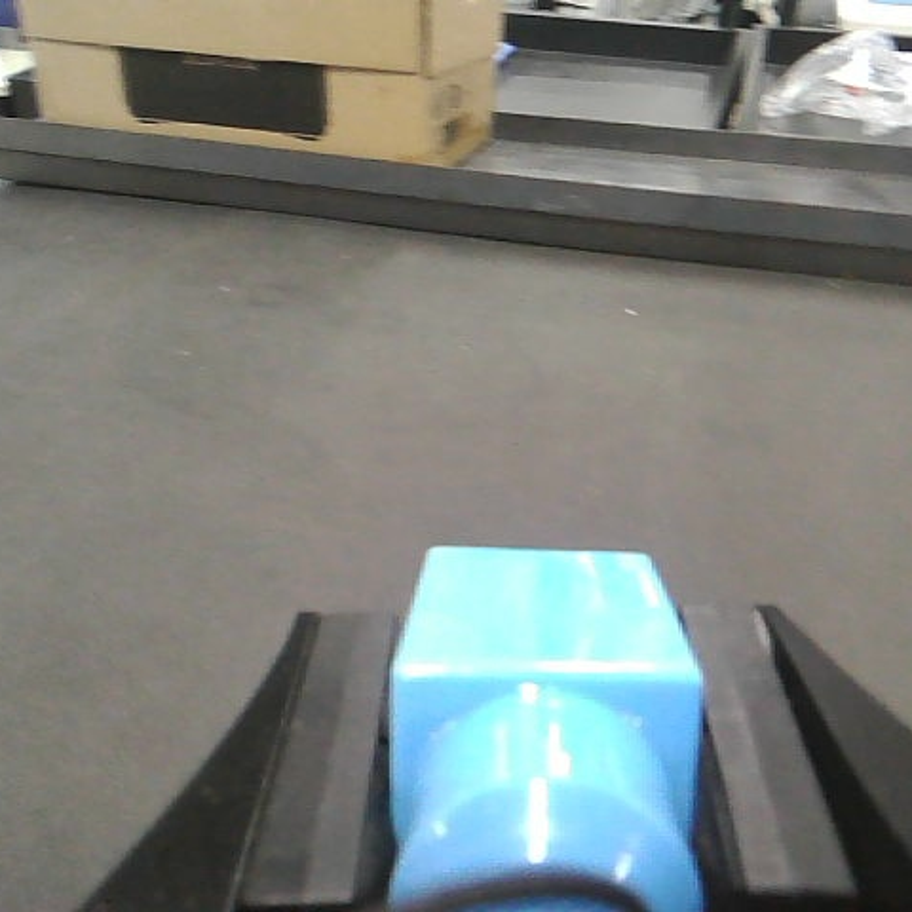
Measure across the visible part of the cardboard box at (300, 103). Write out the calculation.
Real size ~ 50.6 cm
Edges: (40, 94), (490, 111)
Size in pixels = sqrt((490 - 40)**2 + (111 - 94)**2) = 450 px
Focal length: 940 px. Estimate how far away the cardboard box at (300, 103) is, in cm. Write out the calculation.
Distance = focal length * real size / size in pixels = 940 * 50.6 / 450 = 105.7 cm
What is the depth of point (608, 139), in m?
1.219
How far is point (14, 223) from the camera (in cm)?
106.2
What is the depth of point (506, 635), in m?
0.099
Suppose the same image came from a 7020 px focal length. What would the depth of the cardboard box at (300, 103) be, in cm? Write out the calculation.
Distance = focal length * real size / size in pixels = 7020 * 50.6 / 450 = 789.4 cm
